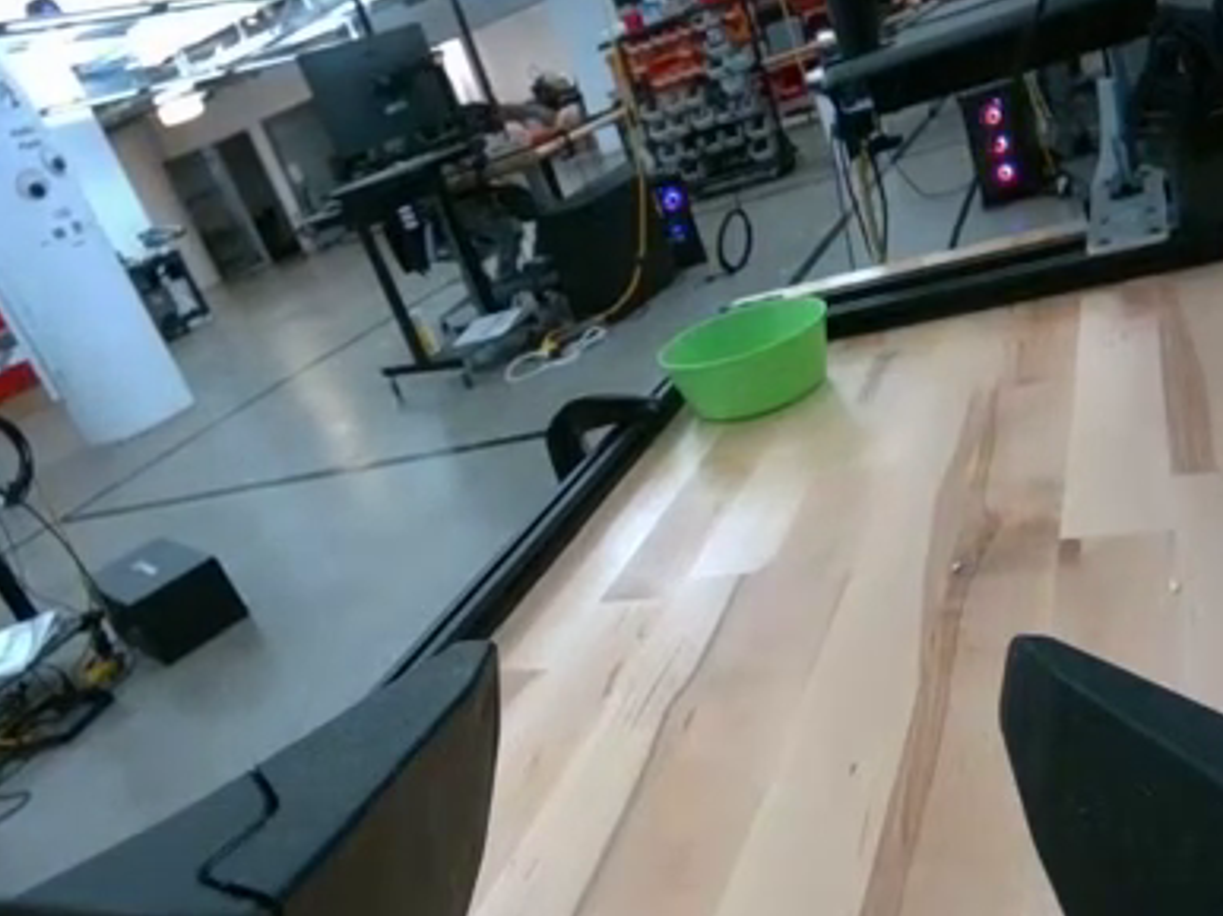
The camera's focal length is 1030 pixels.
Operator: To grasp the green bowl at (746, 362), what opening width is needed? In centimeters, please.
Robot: 10.5 cm
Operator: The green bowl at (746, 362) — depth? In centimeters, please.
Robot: 68.2 cm
